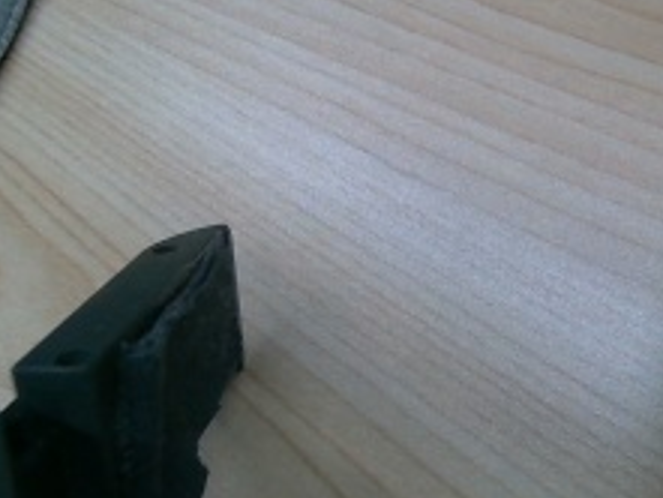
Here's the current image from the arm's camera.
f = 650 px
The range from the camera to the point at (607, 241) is 11 centimeters.
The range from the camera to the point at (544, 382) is 10 centimeters.
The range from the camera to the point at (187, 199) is 12 centimeters.
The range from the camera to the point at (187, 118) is 13 centimeters.
